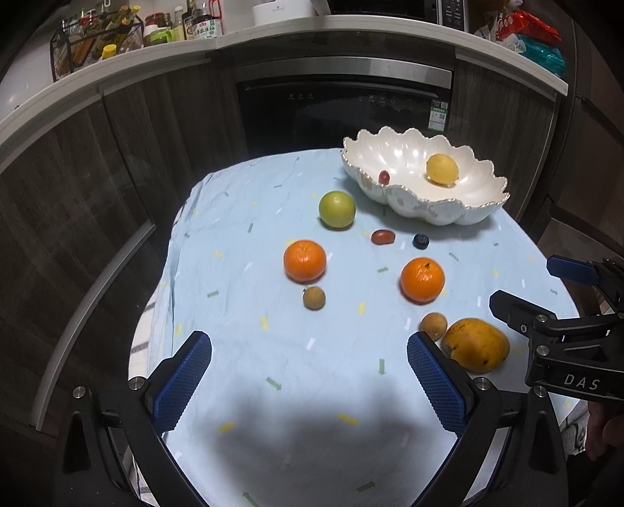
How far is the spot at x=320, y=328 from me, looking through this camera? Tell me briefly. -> Roughly 222 mm from the viewpoint.
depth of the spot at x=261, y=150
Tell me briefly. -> Around 706 mm.
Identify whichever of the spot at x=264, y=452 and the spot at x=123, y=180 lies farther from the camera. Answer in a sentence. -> The spot at x=123, y=180 is the farther one.
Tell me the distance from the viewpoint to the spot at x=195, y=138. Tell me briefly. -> Close to 533 mm.
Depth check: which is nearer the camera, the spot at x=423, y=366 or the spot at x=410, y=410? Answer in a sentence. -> The spot at x=423, y=366 is the nearer one.
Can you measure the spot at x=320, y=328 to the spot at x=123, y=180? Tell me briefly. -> About 483 mm, straight-line.
